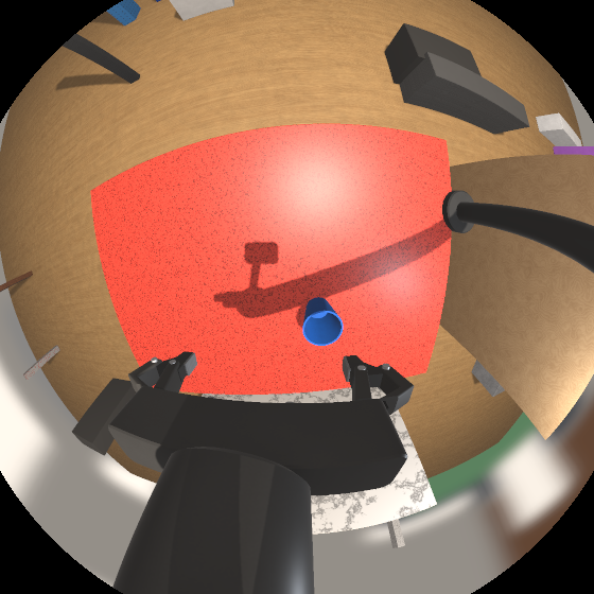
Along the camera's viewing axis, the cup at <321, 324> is 39.5 cm out.
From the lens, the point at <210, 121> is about 77.3 cm away.
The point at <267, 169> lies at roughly 31.3 cm from the camera.
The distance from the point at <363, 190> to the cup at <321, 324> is 25.4 cm.
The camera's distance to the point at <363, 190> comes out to 32.8 cm.
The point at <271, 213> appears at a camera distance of 34.2 cm.
